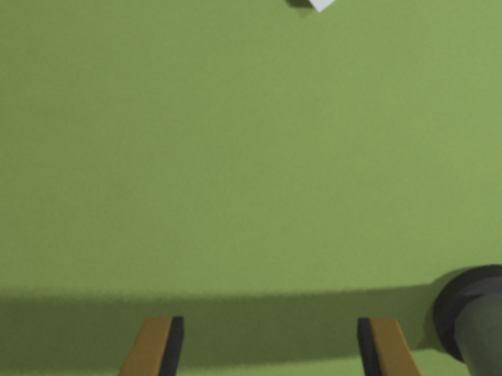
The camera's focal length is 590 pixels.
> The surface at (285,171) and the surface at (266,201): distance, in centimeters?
3
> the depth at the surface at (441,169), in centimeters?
43
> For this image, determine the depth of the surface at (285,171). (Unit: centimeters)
43
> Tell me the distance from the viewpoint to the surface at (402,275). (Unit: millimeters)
469
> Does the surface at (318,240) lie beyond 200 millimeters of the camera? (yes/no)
yes
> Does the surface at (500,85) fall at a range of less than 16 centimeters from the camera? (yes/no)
no
